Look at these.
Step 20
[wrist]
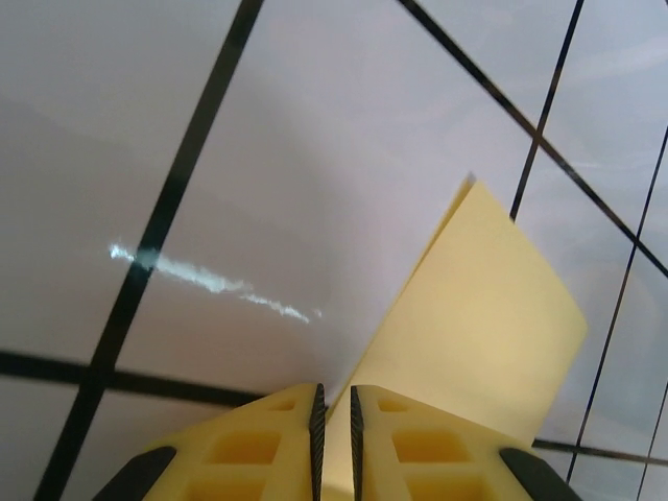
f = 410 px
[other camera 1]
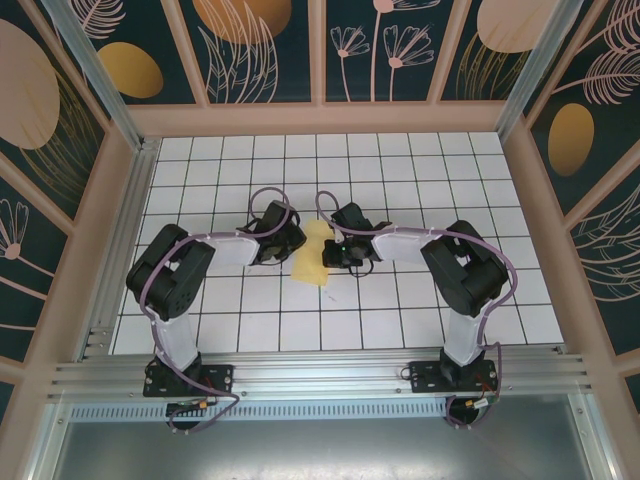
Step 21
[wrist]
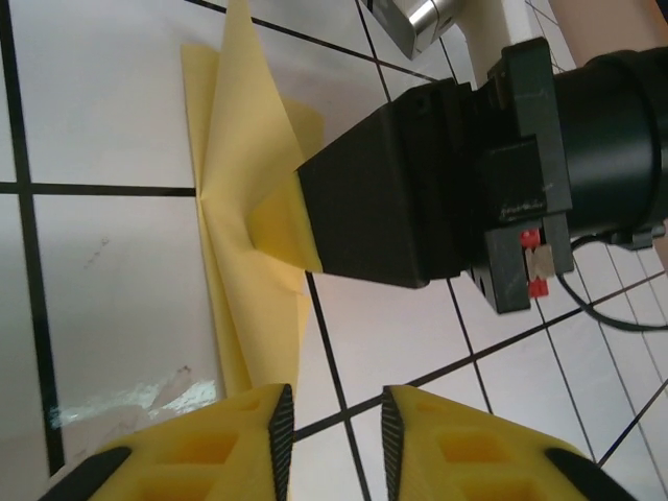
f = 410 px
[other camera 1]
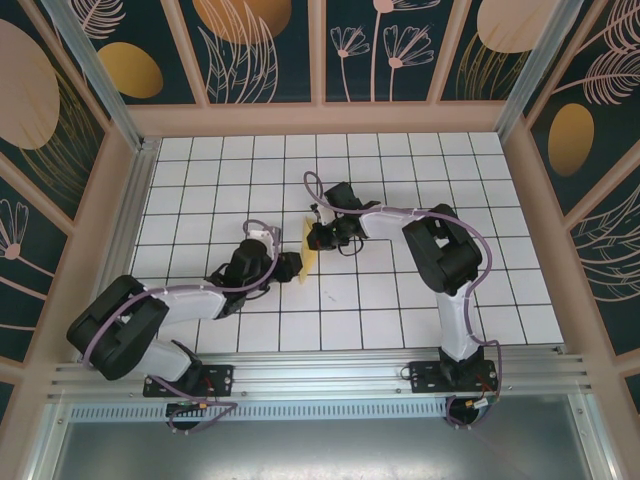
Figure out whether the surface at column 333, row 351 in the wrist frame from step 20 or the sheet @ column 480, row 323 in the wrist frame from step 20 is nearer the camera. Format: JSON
{"value": "surface at column 333, row 351 in the wrist frame from step 20"}
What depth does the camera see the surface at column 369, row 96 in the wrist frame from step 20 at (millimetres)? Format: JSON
{"value_mm": 96}
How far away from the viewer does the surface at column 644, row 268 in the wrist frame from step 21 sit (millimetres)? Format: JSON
{"value_mm": 502}
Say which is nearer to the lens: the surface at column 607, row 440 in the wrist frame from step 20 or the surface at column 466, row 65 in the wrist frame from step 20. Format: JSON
{"value": "surface at column 466, row 65 in the wrist frame from step 20"}
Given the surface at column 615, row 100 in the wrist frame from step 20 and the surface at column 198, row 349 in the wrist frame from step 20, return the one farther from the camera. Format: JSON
{"value": "surface at column 615, row 100 in the wrist frame from step 20"}
